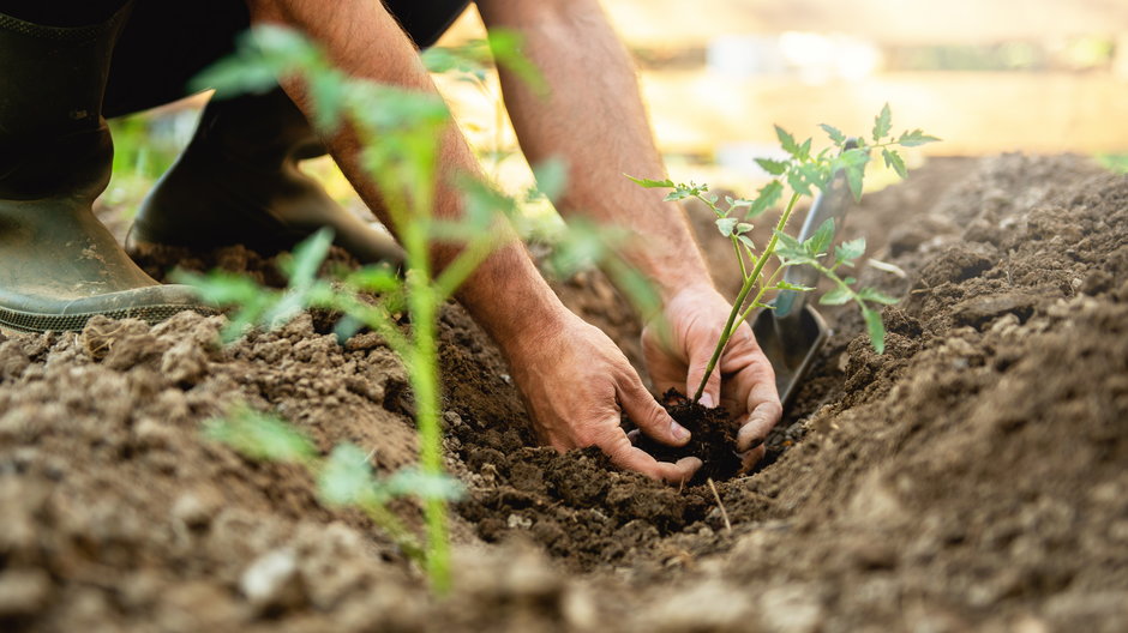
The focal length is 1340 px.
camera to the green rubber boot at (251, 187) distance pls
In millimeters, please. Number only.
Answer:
1380
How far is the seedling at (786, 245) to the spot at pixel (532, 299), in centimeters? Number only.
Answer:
21.9
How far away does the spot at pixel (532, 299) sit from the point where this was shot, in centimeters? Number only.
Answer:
105.1
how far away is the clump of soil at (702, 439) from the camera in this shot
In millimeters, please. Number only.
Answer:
1058
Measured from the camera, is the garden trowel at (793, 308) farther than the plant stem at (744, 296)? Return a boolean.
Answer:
True
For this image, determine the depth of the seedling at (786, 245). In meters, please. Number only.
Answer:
0.931
